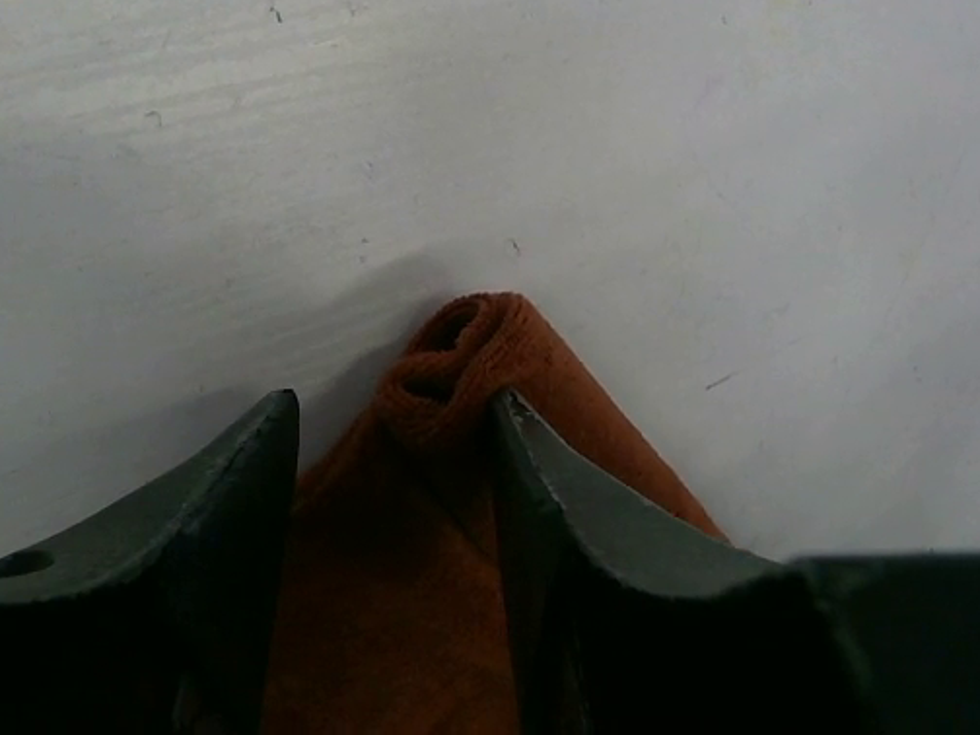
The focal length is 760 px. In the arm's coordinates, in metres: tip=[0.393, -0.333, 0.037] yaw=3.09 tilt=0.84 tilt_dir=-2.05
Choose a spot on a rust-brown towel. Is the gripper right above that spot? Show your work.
Rust-brown towel: pixel (463, 347)
Where the gripper would land: (354, 374)
Offset right in the picture ≈ 0.021 m
Offset up in the picture ≈ 0.007 m
Picture right, in the arm's axes = (cos(yaw), sin(yaw)) = (cos(3.09), sin(3.09)) = (-0.999, 0.052)
Picture up, in the arm's axes = (-sin(yaw), cos(yaw)) = (-0.052, -0.999)
Move = offset right × picture right + offset up × picture up = 0.021 × (-0.999, 0.052) + 0.007 × (-0.052, -0.999) = (-0.021, -0.006) m
New position = tip + move = (0.393, -0.333) + (-0.021, -0.006) = (0.372, -0.339) m
Length of the move = √((-0.021)² + (-0.006)²) = 0.022 m
Lined up (within 0.02 m)? 0.022 ≥ 0.02, so no
